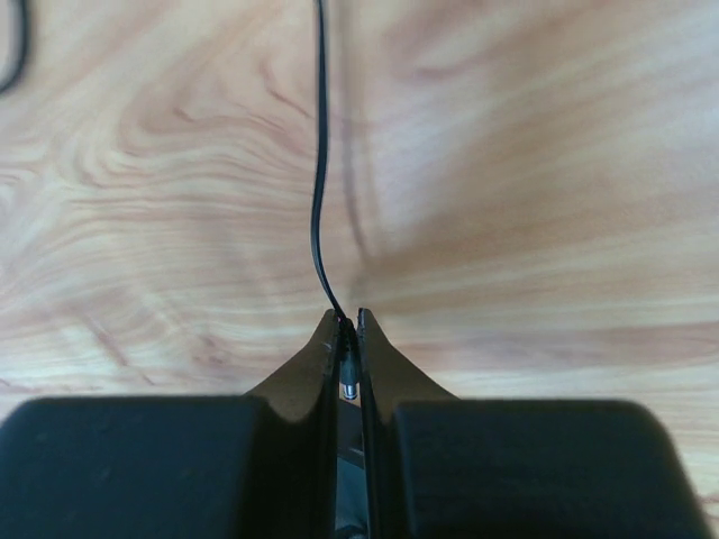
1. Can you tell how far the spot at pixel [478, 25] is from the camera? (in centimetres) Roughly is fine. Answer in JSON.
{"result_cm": 10}
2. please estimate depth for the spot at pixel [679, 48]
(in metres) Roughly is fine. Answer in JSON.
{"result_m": 0.09}
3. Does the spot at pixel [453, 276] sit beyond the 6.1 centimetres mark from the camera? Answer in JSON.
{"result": true}
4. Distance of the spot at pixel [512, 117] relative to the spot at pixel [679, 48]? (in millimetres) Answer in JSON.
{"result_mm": 34}
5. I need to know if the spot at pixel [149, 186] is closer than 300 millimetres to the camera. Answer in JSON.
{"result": true}
